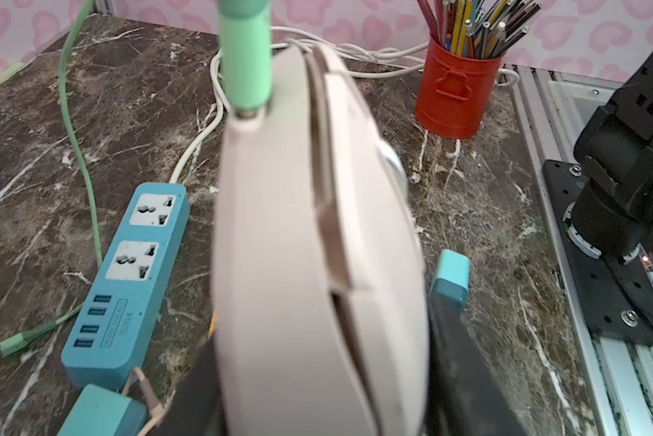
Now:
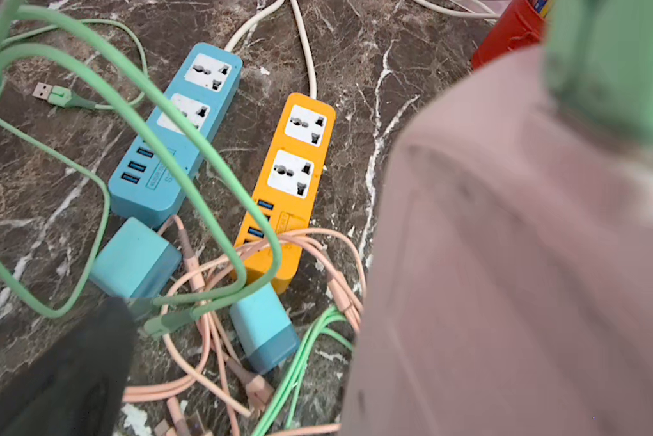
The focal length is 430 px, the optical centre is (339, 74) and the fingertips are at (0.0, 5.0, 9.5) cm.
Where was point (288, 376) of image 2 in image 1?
out of view
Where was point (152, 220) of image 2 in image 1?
[113, 381]
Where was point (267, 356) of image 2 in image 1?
out of view
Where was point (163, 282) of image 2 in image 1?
out of view
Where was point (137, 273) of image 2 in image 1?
out of view
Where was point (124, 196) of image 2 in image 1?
[78, 365]
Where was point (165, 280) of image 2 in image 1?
out of view
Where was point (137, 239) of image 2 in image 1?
[96, 406]
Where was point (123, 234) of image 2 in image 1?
[81, 404]
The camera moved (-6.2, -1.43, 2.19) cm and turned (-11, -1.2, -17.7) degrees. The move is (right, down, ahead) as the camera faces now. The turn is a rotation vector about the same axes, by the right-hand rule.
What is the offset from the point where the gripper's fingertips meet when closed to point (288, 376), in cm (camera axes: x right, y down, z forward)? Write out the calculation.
In image 1: out of view, so can't triangulate
Depth ≈ 27.1 cm
Right of the camera ≈ -3.1 cm
Down from the camera ≈ 17.8 cm
Offset = (right, down, depth) − fingertips = (-3.1, 17.8, 27.1) − (0.0, 5.0, 9.5) = (-3.1, 12.8, 17.6) cm
Would closing now pinch that exact spot? no
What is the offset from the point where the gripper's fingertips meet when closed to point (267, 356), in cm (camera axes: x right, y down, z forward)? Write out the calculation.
In image 1: out of view, so can't triangulate
Depth ≈ 26.9 cm
Right of the camera ≈ -4.4 cm
Down from the camera ≈ 16.5 cm
Offset = (right, down, depth) − fingertips = (-4.4, 16.5, 26.9) − (0.0, 5.0, 9.5) = (-4.4, 11.5, 17.4) cm
Would closing now pinch that exact spot? no
